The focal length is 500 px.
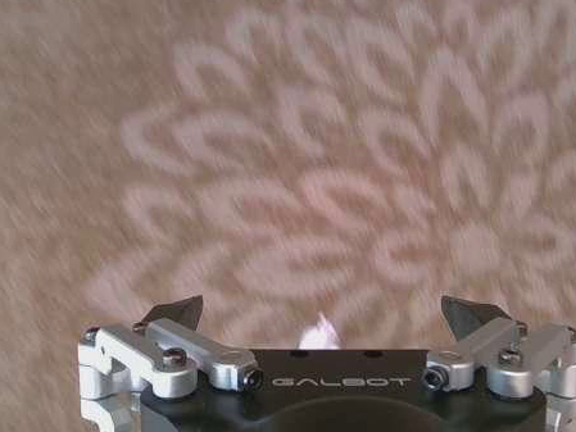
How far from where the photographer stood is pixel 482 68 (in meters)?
0.335

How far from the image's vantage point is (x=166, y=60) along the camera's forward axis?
1.099 ft

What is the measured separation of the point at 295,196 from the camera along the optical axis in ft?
1.055

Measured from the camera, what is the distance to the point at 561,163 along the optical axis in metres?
0.324

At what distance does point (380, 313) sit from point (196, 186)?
14.0 centimetres

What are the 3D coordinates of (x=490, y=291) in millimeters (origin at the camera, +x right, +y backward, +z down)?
(127, -312, 47)

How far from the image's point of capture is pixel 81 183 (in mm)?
322

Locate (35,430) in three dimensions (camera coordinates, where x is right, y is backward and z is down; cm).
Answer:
(-14.4, -29.3, 12.2)

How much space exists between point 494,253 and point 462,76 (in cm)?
12.1

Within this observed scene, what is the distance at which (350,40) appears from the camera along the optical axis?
337mm

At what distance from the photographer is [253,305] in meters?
0.311

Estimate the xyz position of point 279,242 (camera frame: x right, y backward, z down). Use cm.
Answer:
(-0.6, -31.7, 1.7)

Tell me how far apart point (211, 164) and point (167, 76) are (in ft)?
0.226

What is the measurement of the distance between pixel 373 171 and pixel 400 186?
0.066 feet

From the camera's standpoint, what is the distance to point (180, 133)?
328 millimetres

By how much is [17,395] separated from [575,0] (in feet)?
1.454

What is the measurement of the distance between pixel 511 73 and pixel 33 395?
36.3cm

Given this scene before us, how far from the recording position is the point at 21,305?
30.7cm
